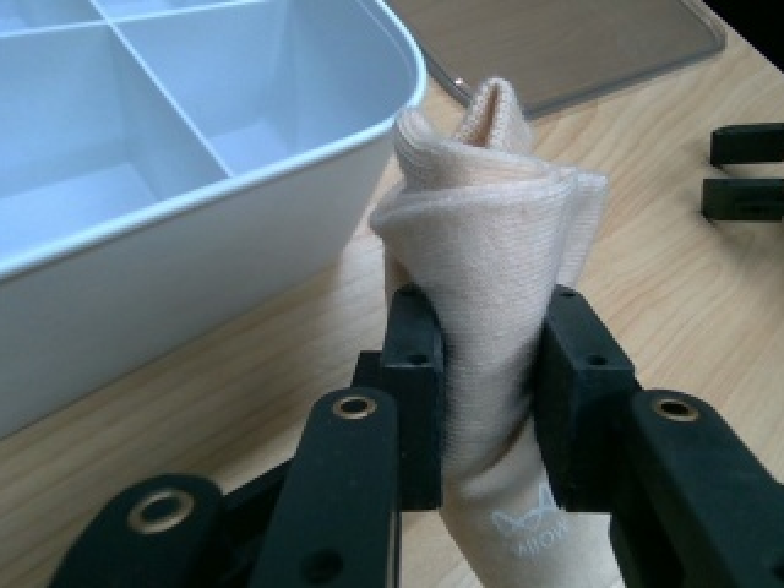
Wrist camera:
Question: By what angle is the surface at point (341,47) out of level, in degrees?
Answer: 87

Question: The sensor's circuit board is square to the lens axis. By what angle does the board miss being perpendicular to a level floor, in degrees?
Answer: 55

